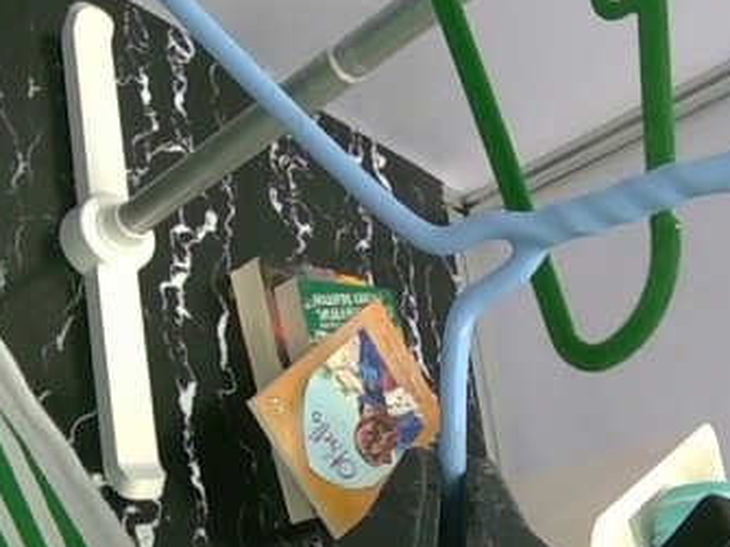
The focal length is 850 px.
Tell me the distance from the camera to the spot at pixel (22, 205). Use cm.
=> 60.3
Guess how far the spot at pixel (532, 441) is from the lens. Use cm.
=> 99.3
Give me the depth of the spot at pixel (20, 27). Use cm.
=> 66.5
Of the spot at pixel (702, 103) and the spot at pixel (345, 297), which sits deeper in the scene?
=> spot at pixel (702, 103)
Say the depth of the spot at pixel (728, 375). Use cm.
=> 85.1
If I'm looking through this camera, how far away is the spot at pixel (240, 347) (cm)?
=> 69.7
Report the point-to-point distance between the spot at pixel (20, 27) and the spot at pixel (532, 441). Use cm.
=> 66.9
